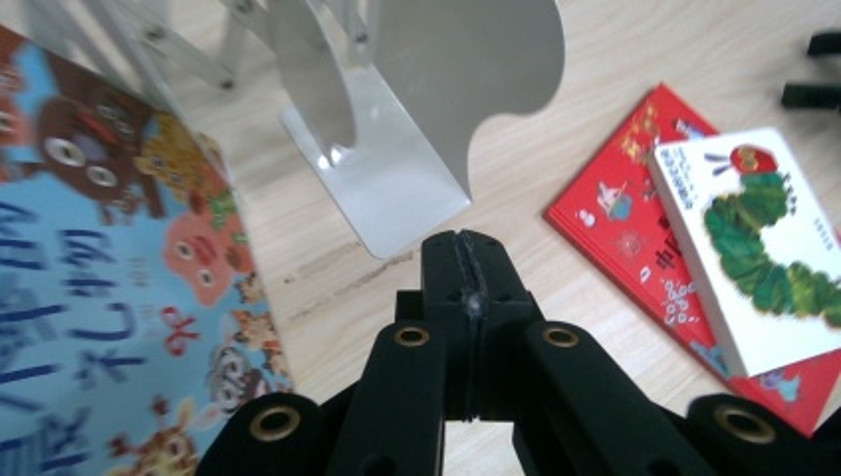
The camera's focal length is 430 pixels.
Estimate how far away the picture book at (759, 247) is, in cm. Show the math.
Physical span: about 17.8 cm
Opposite edges: (716, 137), (803, 358)
Span in the image = sqrt((803 - 716)^2 + (358 - 137)^2) = 238 px
Depth = focal length * physical span / span in the image = 430 * 17.8 / 238 = 32.2 cm
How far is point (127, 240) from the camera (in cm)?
18.7
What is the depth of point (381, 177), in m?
0.316
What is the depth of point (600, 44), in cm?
38.8
